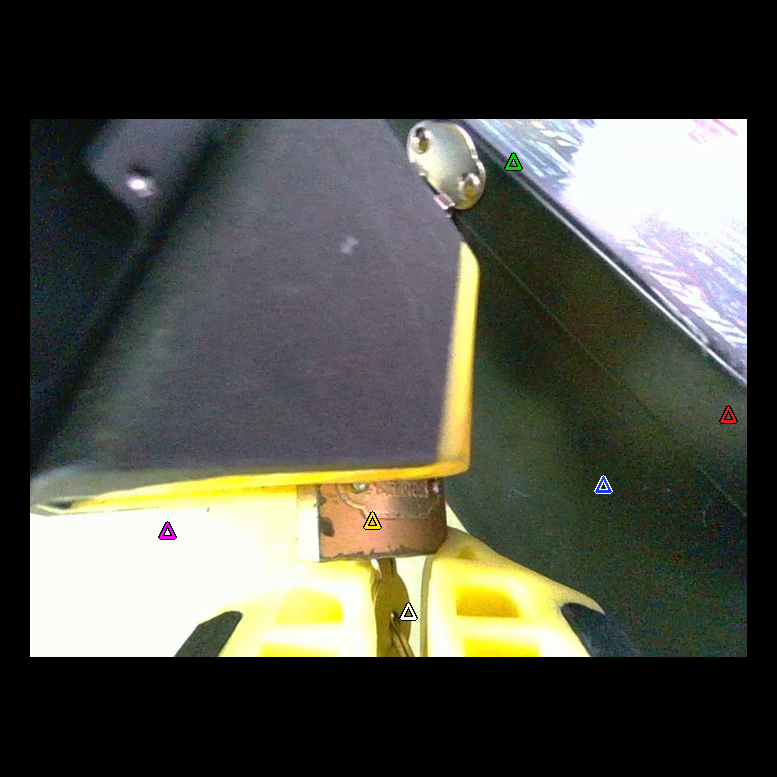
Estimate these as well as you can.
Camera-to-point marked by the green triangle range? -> The point marked by the green triangle is at a depth of 8.2 centimeters.
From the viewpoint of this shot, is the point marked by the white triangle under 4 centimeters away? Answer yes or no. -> No
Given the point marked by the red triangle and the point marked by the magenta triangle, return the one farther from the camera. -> Between the point marked by the red triangle and the point marked by the magenta triangle, the object deeper in the scene is the point marked by the magenta triangle.
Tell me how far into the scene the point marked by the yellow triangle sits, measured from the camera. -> The camera sees the point marked by the yellow triangle at a depth of 7.1 centimeters.
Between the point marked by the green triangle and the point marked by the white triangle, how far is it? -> Taking depth into account, the point marked by the white triangle and the point marked by the green triangle are 8.1 centimeters apart.
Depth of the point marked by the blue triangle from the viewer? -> The point marked by the blue triangle lies at roughly 9.7 centimeters from the camera.
